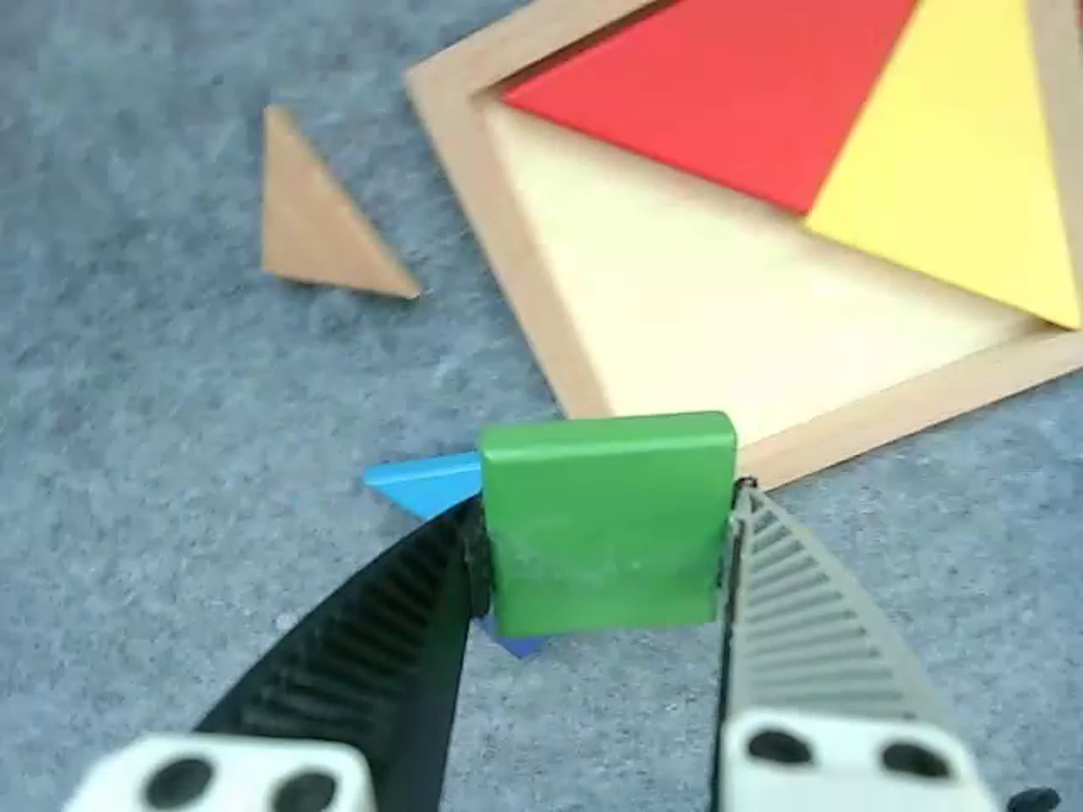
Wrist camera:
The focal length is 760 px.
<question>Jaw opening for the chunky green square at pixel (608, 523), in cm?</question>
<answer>3.9 cm</answer>
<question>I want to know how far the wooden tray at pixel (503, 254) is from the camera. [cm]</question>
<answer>16.4 cm</answer>
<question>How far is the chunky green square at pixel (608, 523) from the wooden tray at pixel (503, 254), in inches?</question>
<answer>2.7 in</answer>
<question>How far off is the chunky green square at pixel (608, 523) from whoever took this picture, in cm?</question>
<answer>12.3 cm</answer>
